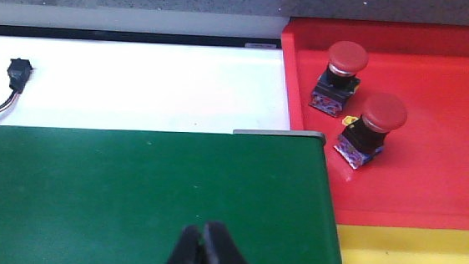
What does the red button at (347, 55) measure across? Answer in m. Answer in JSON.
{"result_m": 0.035}
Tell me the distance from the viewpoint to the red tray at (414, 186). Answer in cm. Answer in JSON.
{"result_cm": 39.8}
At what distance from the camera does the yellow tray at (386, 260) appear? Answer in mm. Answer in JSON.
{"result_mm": 362}
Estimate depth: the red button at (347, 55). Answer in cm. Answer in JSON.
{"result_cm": 38.7}
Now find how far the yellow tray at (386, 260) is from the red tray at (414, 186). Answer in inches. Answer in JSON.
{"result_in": 3.3}
